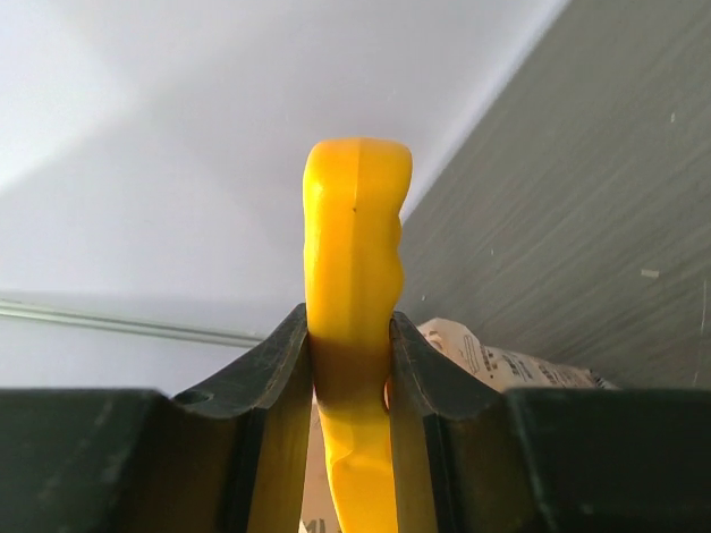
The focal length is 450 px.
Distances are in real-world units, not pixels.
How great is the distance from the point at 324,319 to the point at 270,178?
1.906 feet

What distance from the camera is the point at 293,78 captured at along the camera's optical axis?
1.708 feet

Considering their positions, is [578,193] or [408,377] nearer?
[408,377]

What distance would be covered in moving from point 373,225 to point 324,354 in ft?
0.13

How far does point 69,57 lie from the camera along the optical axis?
1.627ft

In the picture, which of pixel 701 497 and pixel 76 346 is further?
pixel 76 346

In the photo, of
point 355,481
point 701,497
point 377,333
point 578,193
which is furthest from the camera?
point 578,193

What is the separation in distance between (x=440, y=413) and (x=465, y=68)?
527 millimetres

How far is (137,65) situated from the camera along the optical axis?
50.4 centimetres

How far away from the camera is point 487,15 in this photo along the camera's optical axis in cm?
46.1

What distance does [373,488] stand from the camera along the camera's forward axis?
0.15m

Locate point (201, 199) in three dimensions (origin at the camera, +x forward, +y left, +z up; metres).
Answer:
(0.694, 0.241, 0.105)

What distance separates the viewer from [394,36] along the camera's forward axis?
479mm

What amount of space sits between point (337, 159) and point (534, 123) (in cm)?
39.7

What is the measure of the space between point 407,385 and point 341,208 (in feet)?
0.12

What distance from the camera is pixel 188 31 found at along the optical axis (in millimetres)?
472

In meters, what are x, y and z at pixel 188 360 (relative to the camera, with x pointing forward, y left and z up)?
(1.040, 0.390, -0.219)

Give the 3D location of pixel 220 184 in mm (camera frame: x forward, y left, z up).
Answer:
(668, 203, 124)

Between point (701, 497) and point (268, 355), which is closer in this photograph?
point (701, 497)

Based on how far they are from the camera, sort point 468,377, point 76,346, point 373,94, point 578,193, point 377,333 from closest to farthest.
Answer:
point 468,377 → point 377,333 → point 578,193 → point 373,94 → point 76,346

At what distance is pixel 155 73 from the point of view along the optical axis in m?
0.51

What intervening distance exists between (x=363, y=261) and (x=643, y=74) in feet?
1.09

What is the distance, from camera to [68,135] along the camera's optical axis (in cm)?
58.8
